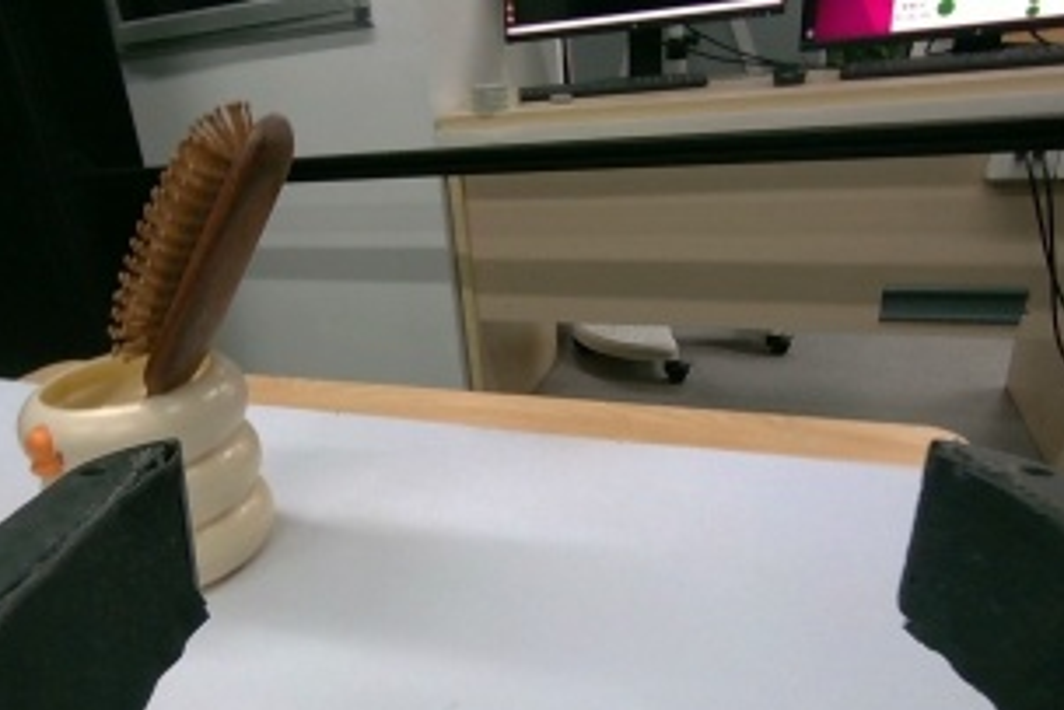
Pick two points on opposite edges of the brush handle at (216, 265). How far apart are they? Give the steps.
Physical size ≈ 12.9 cm
Endpoints: (160, 394), (282, 116)
Apparent size = √((282 - 160)² + (394 - 116)²) = 304 px
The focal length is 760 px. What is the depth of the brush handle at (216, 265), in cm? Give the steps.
Depth = focal length · physical size / apparent size = 760 · 12.9 / 304 = 32.2 cm
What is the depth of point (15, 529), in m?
0.07
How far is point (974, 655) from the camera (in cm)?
8.2
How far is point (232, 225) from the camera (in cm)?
29.8
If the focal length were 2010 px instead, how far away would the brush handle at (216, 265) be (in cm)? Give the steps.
Depth = focal length · physical size / apparent size = 2010 · 12.9 / 304 = 85.3 cm
